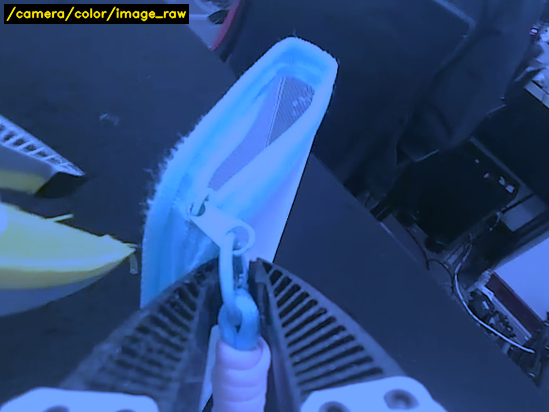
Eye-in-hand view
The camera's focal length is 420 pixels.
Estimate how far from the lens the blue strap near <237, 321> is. 0.122 meters.
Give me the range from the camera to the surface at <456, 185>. 1.356 meters.
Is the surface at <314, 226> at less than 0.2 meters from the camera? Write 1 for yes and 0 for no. 0
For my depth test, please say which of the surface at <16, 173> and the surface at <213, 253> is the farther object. The surface at <16, 173>.
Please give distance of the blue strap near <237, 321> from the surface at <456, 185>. 1.373 meters.
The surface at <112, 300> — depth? 0.281 meters.
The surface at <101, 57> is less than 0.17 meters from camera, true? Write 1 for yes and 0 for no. 0
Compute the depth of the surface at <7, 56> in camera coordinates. 0.358 meters.
